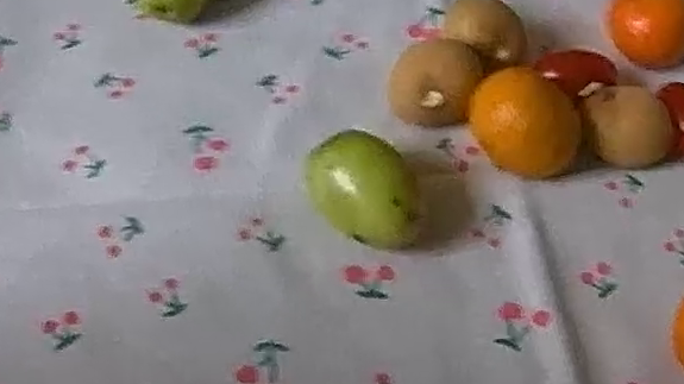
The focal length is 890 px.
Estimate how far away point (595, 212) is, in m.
0.26
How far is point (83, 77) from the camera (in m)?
0.29
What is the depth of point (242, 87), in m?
0.29
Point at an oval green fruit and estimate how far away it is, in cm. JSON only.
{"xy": [362, 186], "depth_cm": 23.7}
